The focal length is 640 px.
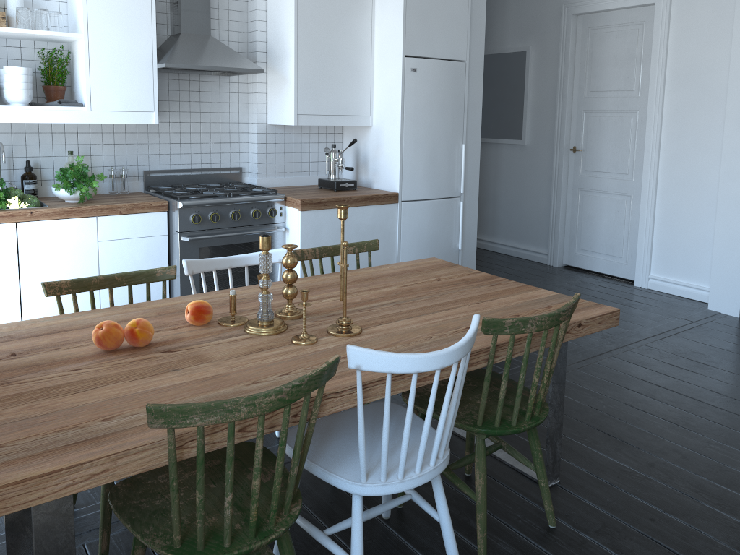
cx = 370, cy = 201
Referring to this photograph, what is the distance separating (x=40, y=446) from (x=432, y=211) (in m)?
3.50

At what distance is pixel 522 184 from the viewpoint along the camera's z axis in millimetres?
6402

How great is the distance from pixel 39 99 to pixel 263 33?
58.7 inches

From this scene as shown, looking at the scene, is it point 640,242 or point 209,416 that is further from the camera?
point 640,242

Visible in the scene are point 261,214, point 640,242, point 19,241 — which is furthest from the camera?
point 640,242

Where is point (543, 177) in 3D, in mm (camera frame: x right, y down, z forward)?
(1690, -236, 6187)

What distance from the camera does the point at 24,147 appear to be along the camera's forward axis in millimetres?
3765

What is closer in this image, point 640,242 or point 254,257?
point 254,257

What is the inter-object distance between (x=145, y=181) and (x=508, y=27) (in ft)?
13.1

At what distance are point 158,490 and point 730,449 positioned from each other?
7.88ft

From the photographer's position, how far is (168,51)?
3861 millimetres

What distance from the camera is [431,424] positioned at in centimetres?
292

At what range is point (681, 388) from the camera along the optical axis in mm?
3370

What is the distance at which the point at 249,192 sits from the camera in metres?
4.01

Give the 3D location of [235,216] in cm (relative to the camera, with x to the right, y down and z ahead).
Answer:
(-81, 9, 387)

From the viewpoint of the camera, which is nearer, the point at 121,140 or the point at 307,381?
the point at 307,381

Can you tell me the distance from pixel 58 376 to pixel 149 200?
2240mm

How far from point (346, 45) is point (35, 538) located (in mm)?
3569

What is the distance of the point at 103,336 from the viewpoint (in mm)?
1803

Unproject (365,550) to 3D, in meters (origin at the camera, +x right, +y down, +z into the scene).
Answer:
(-0.02, 1.13, 2.07)

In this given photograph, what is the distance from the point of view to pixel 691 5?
4.94 meters

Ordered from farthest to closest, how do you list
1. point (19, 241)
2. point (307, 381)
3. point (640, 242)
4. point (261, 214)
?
point (640, 242), point (261, 214), point (19, 241), point (307, 381)

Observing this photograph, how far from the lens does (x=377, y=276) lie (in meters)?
2.74
